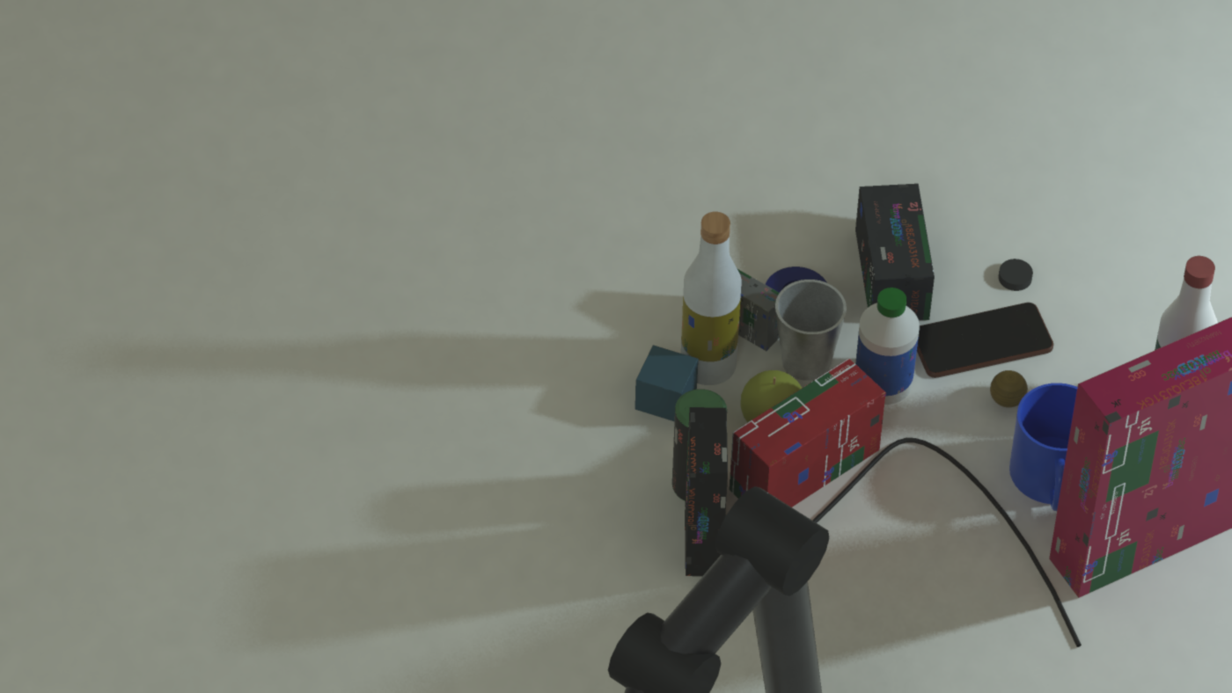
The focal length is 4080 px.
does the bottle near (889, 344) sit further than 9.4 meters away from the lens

nope

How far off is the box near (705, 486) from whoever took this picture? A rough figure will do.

around 4.1 meters

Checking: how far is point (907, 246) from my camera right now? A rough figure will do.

around 4.4 meters

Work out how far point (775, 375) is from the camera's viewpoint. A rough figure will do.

around 4.3 meters

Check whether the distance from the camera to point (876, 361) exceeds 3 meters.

yep

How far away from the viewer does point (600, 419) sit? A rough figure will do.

around 4.3 meters

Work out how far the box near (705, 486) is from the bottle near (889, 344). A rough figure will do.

around 0.3 meters

